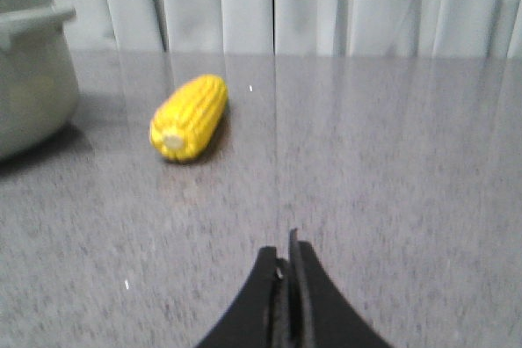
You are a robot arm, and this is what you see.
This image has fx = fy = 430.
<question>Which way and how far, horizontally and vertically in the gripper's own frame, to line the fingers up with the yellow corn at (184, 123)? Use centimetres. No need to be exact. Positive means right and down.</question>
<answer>[-8, 3]</answer>
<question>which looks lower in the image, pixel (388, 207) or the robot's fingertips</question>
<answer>the robot's fingertips</answer>
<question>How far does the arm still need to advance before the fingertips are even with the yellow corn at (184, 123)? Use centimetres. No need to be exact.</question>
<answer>25</answer>
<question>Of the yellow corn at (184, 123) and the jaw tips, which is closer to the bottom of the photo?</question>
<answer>the jaw tips</answer>
